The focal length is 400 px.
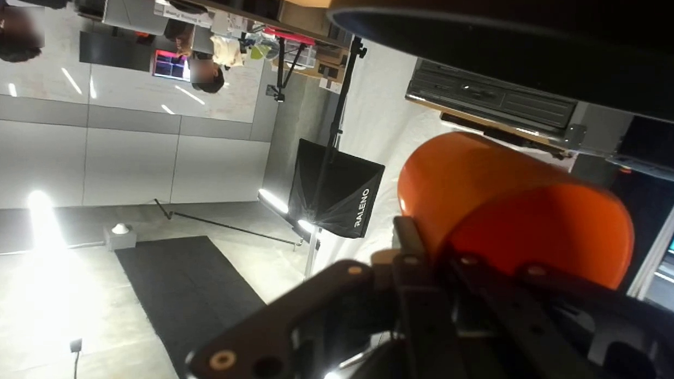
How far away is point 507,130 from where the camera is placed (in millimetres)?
1465

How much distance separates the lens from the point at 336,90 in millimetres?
2860

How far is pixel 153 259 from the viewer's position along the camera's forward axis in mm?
4242

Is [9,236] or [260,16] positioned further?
[9,236]

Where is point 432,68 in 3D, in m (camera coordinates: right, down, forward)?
(0.400, -0.507, 1.681)

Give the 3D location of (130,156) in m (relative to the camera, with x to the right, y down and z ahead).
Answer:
(-2.513, -0.403, 4.927)

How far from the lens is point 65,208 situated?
183.71 inches

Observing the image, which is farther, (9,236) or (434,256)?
(9,236)

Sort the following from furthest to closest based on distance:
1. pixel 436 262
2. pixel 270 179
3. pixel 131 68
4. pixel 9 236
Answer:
pixel 270 179 > pixel 131 68 > pixel 9 236 > pixel 436 262

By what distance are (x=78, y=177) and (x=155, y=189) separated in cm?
86.8

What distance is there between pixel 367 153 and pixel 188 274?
2898 millimetres

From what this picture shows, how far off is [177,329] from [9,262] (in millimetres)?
1652

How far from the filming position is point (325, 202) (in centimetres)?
165.7

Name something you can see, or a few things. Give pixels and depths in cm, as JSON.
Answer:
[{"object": "cup", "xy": [476, 170], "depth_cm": 14.9}]

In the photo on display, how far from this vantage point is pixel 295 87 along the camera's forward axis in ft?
15.449

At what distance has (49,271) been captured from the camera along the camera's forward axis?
143.32 inches

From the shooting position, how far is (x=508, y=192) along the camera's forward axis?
13.1 cm

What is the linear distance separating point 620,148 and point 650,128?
0.414 feet
